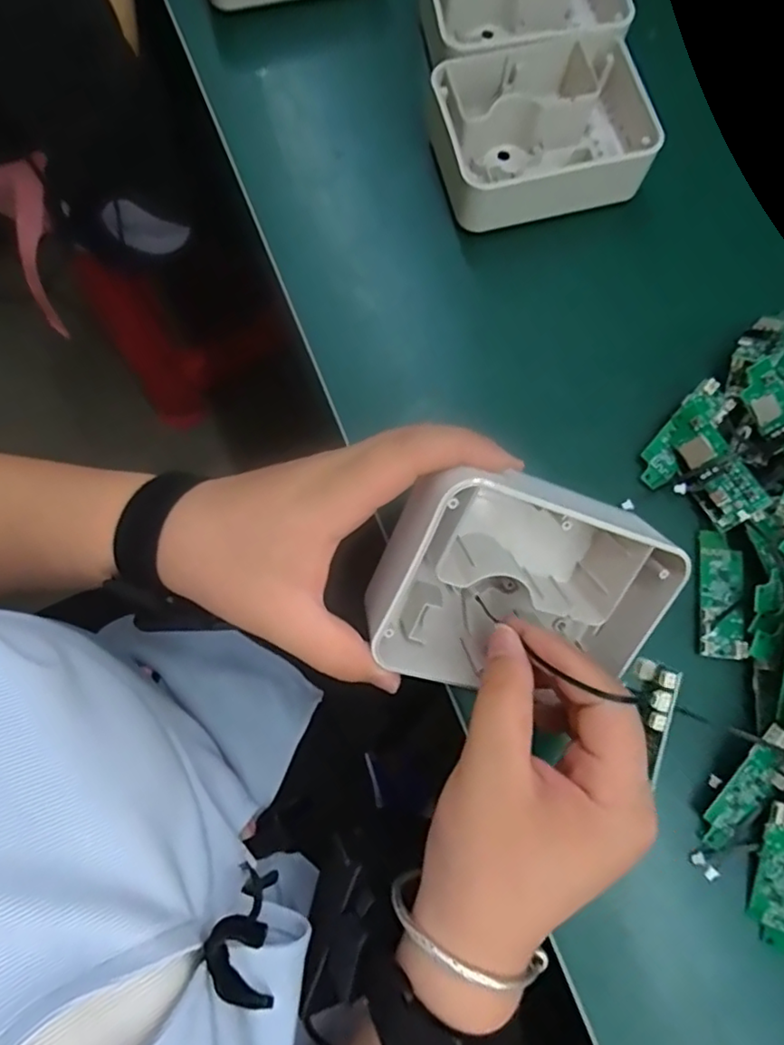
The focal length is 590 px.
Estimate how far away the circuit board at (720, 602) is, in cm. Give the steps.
Opposite edges: (722, 534), (724, 659)
Physical size: about 7.0 cm
Size in the image = sqrt((724 - 722)^2 + (659 - 534)^2) = 125 px
Depth = focal length * physical size / size in the image = 590 * 7.0 / 125 = 33.0 cm
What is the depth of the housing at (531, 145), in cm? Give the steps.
Opposite edges: (434, 154), (653, 106)
Physical size: about 14.7 cm
Size in the image = sqrt((653 - 434)^2 + (154 - 106)^2) = 224 px
Depth = focal length * physical size / size in the image = 590 * 14.7 / 224 = 38.7 cm
